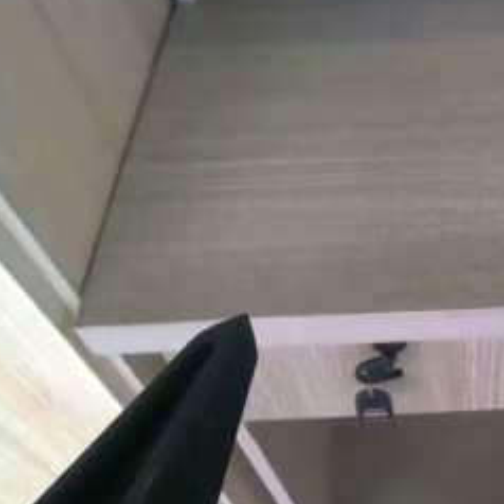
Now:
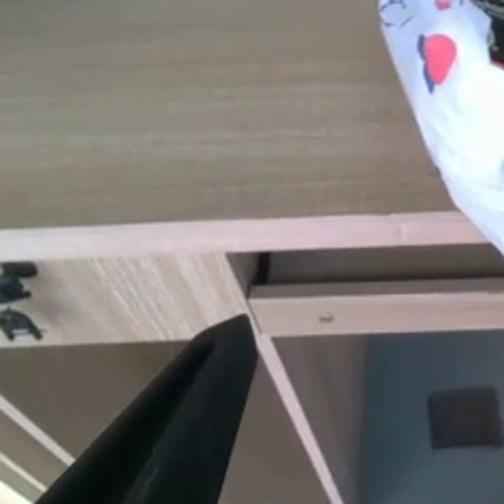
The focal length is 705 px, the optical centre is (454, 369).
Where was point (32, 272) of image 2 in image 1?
[399, 350]
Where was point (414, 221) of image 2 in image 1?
out of view
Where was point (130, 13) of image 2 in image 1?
[447, 58]
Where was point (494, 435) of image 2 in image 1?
out of view
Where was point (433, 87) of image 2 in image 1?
out of view
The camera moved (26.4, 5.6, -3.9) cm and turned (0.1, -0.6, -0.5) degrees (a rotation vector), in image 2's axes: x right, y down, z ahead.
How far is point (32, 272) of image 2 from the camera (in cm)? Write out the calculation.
Match in image 1: (399, 350)
Lens distortion: small
Without the rotation = (399, 350) rotated by (-0.1, 0.6, 0.5) degrees = (407, 351)
Disparity in x = 407 − 32 = 375 px
Pixels from centre = 407 − 454 = -47 px
Depth = (focal length × move right − pixels from centre × move ahead) ÷ disparity = (705 × 26.4 − (-47) × (-3.9)) ÷ 375 = (18612 − 183.3) ÷ 375 = 18428.7 ÷ 375 = 49.1 cm
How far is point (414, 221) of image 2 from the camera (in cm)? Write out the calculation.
Match in image 1: out of view, so can't triangulate
Depth ≈ 44.4 cm
